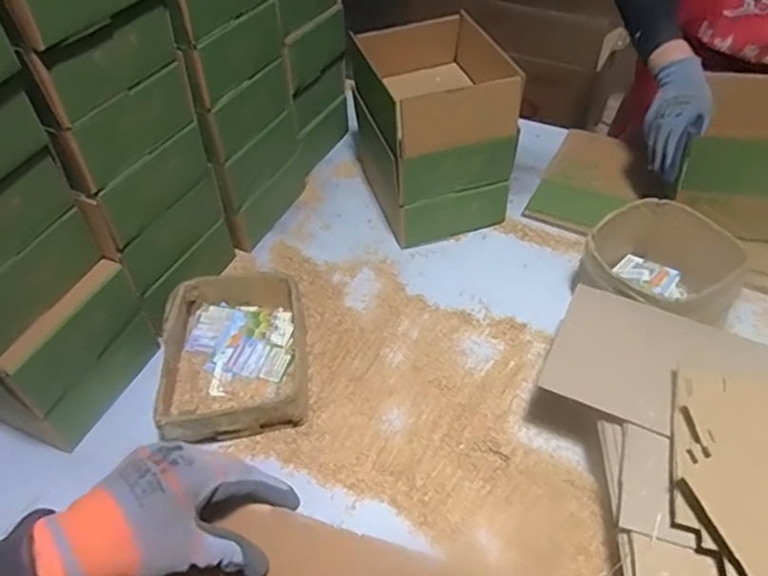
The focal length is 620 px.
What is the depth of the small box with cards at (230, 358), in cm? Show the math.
Opposite edges: (228, 274), (228, 439)
Real size ≈ 22.7 cm
Apparent size = 439 − 274 = 165 px
Distance from the camera = focal length × real size / apparent size = 620 × 22.7 / 165 = 85.3 cm
